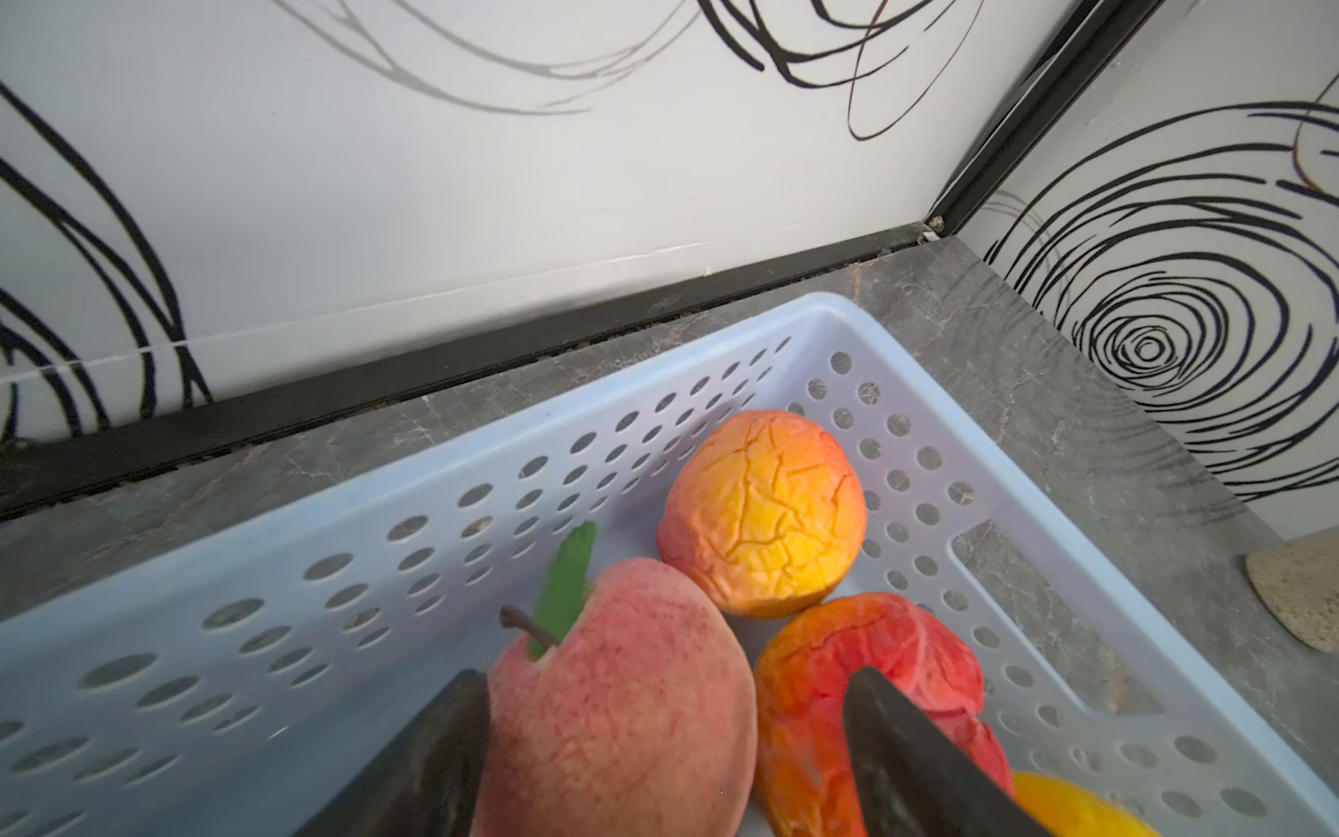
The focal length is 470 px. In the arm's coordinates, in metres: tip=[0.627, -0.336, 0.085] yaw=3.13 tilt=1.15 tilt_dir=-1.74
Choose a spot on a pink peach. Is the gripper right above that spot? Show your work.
Pink peach: pixel (623, 725)
Spot straight below the gripper: (649, 696)
Offset right in the picture ≈ -0.006 m
Offset up in the picture ≈ -0.005 m
Picture right, in the arm's axes = (cos(yaw), sin(yaw)) = (cos(3.13), sin(3.13)) = (-1.000, 0.012)
Picture up, in the arm's axes = (-sin(yaw), cos(yaw)) = (-0.012, -1.000)
Move = offset right × picture right + offset up × picture up = -0.006 × (-1.000, 0.012) + (-0.005) × (-0.012, -1.000) = (0.006, 0.005) m
Target = tip + move = (0.627, -0.336) + (0.006, 0.005) = (0.633, -0.331) m
Distance to move = √(0.006² + 0.005²) = 0.008 m
Lined up (within 0.02 m)? 0.008 < 0.02, so yes
